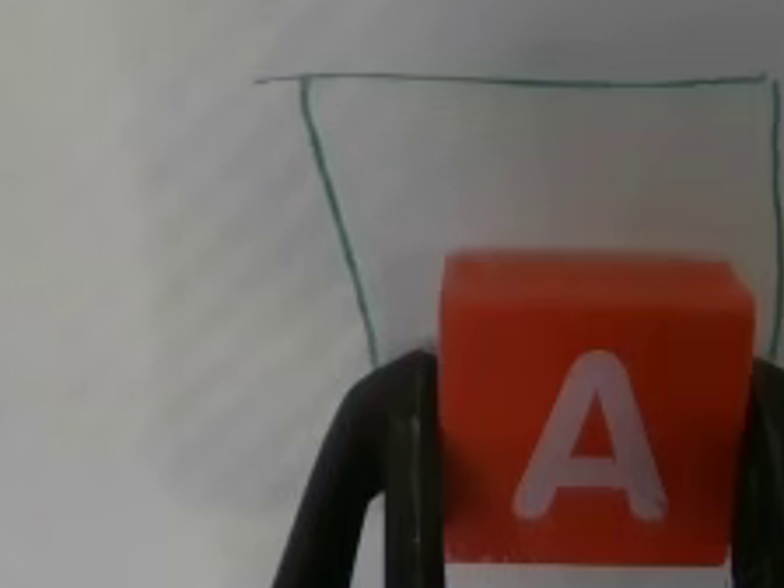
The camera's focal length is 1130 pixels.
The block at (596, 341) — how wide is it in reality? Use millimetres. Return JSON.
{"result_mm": 29}
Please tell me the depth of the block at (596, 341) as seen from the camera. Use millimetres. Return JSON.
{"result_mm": 107}
